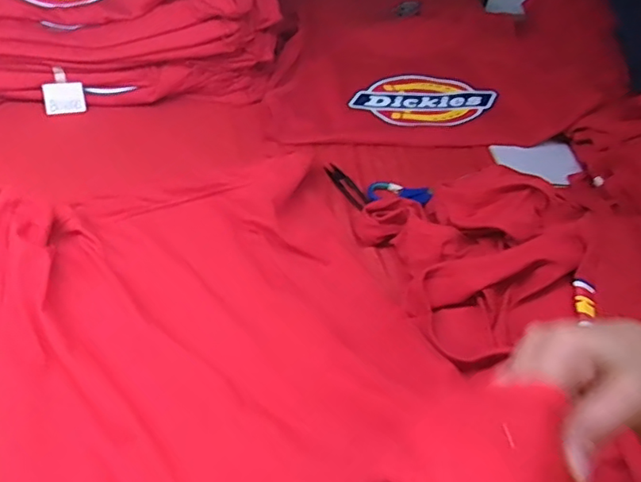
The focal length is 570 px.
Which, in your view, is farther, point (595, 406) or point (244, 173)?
point (244, 173)

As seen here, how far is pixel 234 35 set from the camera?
2.480ft

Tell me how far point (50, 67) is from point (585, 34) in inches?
30.28

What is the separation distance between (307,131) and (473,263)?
1.095 feet

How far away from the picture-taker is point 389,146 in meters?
0.818

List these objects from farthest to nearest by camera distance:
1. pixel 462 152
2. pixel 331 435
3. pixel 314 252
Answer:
pixel 462 152 → pixel 314 252 → pixel 331 435

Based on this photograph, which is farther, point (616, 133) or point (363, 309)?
point (616, 133)

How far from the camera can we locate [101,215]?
680 mm

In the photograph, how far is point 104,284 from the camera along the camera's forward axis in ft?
1.968

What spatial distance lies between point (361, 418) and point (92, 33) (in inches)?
24.75

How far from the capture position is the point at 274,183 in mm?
707

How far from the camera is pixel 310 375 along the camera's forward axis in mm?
559

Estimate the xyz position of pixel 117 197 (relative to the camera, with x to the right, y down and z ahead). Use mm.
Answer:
(-256, -55, 699)

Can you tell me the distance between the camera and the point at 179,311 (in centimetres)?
60.9

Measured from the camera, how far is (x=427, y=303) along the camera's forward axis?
2.029 feet

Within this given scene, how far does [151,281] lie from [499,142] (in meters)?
0.527

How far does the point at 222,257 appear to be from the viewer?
65.9cm

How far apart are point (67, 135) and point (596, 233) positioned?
0.668 metres

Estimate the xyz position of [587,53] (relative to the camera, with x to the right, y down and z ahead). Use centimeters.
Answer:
(37.6, -26.5, 80.6)

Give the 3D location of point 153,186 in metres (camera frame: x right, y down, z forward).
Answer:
(-0.215, -0.070, 0.716)

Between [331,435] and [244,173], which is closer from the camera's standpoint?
[331,435]

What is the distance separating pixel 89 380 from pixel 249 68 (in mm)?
503

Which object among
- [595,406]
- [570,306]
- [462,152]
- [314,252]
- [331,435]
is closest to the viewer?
[595,406]
